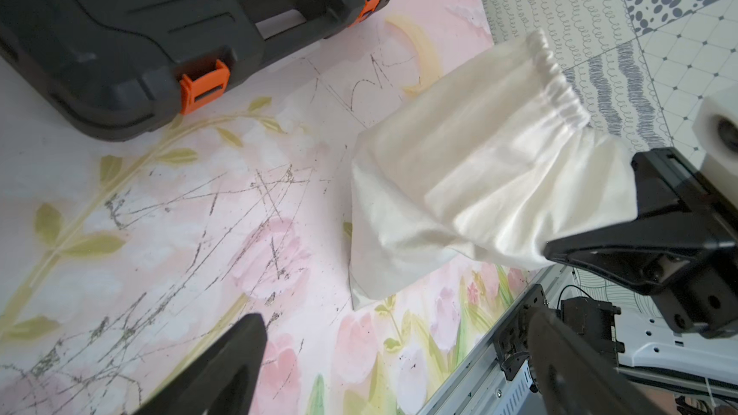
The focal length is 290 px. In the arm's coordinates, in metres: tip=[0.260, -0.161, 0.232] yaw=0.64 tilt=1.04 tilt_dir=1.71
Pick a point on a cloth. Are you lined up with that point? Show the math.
Cloth: at (484, 174)
Going straight down, the gripper lands at: (238, 305)
Offset right in the image ~ 0.083 m
Offset up in the image ~ 0.074 m
Image right, in the arm's axes = (cos(yaw), sin(yaw)) = (cos(0.64), sin(0.64)) = (0.802, 0.597)
Image up, in the arm's axes = (-sin(yaw), cos(yaw)) = (-0.597, 0.802)
Move = offset right * image right + offset up * image up = 0.083 * (0.802, 0.597) + 0.074 * (-0.597, 0.802) = (0.022, 0.109) m
Goal = tip + move = (0.260, -0.161) + (0.022, 0.109) = (0.282, -0.052) m
Distance to move = sqrt(0.022**2 + 0.109**2) = 0.111 m
Lined up (within 0.02 m)? 0.111 >= 0.02, so no
